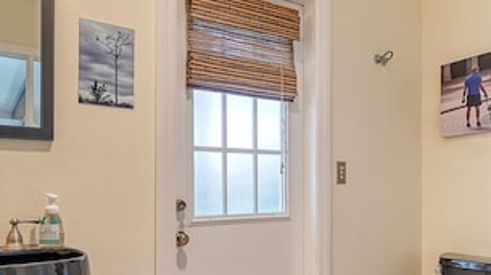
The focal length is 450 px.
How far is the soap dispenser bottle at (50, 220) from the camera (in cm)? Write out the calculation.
Edges: (51, 193), (51, 246)
Real span ~ 16.5 cm
Span in pixels = 246 - 193 = 53 px
Distance from the camera = focal length * real span / span in pixels = 450 * 16.5 / 53 = 140.1 cm
